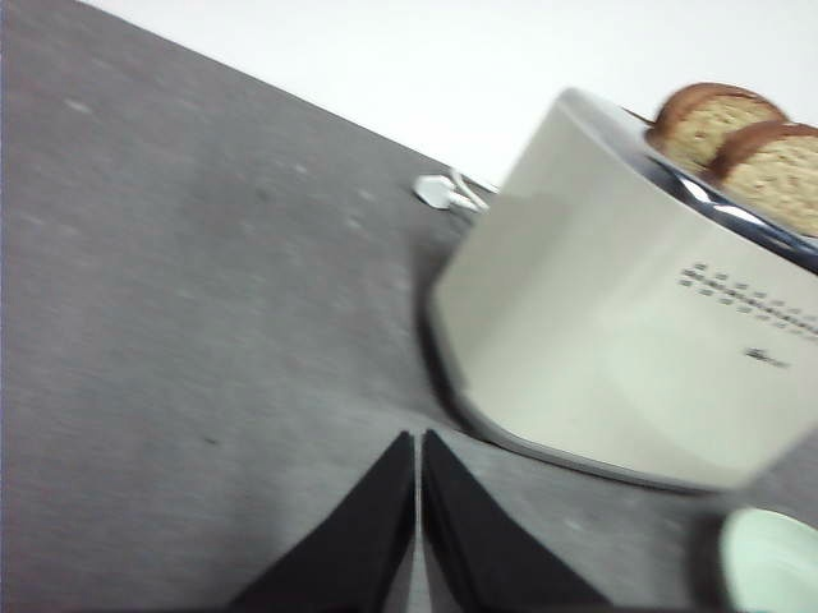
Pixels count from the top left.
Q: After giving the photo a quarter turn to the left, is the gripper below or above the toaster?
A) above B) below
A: B
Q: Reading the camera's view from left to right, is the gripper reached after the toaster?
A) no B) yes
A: A
